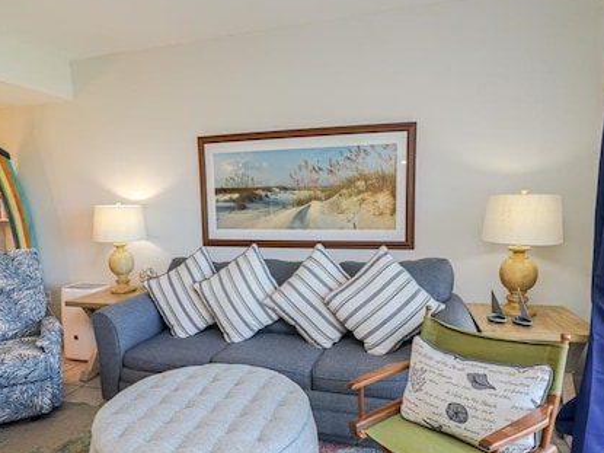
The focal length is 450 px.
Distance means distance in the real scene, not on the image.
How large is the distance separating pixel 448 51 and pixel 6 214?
3.76 meters

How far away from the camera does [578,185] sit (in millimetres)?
2872

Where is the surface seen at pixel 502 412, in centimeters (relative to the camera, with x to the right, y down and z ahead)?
(70, 66, 160)

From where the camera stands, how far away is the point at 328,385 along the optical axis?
7.56 ft

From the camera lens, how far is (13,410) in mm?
2482

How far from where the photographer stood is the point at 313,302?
2706 millimetres

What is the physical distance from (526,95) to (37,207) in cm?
398

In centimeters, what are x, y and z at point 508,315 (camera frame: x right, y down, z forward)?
(120, 53, 269)

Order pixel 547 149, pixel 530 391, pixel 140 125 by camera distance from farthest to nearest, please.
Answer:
1. pixel 140 125
2. pixel 547 149
3. pixel 530 391

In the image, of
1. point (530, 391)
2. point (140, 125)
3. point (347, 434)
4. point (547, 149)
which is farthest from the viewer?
point (140, 125)

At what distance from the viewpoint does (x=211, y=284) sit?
286 cm

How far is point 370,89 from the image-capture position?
3.15 m

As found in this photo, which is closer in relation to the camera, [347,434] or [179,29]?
[347,434]

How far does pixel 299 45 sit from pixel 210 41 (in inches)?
27.4

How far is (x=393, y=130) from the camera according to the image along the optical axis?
3103 millimetres

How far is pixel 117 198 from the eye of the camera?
377 cm

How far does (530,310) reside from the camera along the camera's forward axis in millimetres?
2779

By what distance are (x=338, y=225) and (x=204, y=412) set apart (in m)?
1.79

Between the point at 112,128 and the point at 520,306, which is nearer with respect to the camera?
the point at 520,306

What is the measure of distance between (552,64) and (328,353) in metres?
2.18

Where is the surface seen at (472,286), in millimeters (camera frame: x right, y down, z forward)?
(1141, 409, 3093)

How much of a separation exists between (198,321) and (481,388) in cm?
180

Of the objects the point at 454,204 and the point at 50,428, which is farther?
the point at 454,204
